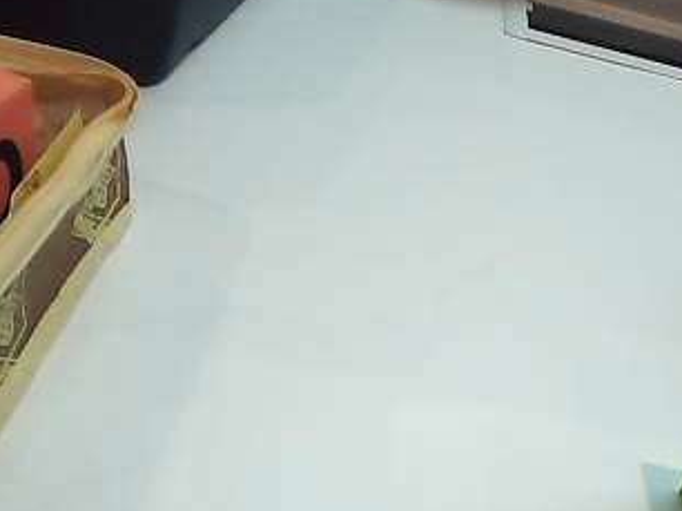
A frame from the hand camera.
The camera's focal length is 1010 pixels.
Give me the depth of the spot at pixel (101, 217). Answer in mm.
about 339 mm
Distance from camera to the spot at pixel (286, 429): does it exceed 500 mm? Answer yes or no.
no
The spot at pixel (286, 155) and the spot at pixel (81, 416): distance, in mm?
about 172 mm
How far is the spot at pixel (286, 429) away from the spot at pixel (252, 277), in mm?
about 74 mm
